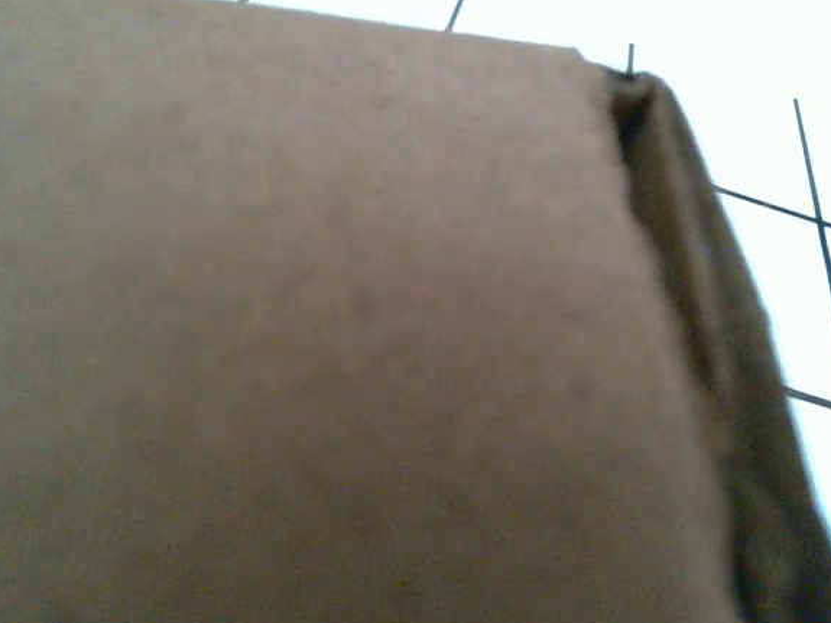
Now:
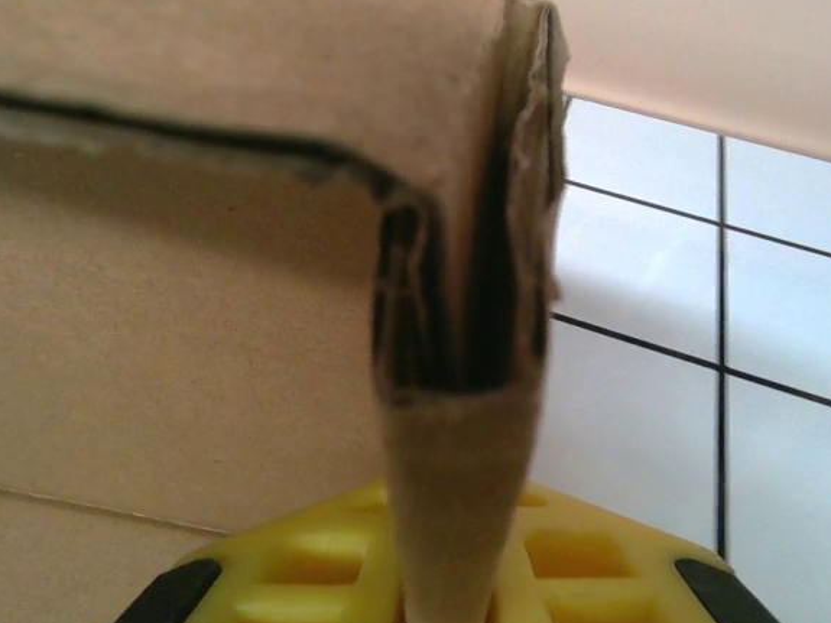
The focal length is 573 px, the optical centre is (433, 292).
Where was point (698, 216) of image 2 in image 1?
[795, 211]
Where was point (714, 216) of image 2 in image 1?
[811, 210]
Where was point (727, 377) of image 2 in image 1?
out of view
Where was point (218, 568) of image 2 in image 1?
on the gripper
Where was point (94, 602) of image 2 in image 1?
out of view
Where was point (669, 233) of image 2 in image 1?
[773, 236]
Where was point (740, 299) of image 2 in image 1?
out of view
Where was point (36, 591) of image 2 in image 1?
out of view
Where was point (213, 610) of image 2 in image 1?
on the gripper
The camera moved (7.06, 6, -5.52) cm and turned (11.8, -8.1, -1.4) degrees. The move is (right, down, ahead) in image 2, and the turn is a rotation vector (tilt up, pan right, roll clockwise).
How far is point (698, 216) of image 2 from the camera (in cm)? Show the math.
In image 1: (795, 211)
Lens distortion: small
Corrected for the turn = (795, 211) rotated by (-11.8, 8.1, 1.4) degrees = (918, 338)
Shift in x = 918 - 698 = 220 px
Pixels from centre = 918 - 433 = 485 px
Depth = (focal length * move right - pixels from centre * move ahead) / shift = (573 * 7.06 - 485 * (-5.52)) / 220 = (4045.38 - (-2677.2)) / 220 = 6722.58 / 220 = 30.6 cm
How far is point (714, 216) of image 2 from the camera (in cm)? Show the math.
In image 1: (811, 210)
Lens distortion: small
Corrected for the turn = (811, 210) rotated by (-11.8, 8.1, 1.4) degrees = (937, 338)
Shift in x = 937 - 714 = 223 px
Pixels from centre = 937 - 433 = 504 px
Depth = (focal length * move right - pixels from centre * move ahead) / shift = (573 * 7.06 - 504 * (-5.52)) / 223 = (4045.38 - (-2782.08)) / 223 = 6827.46 / 223 = 30.6 cm
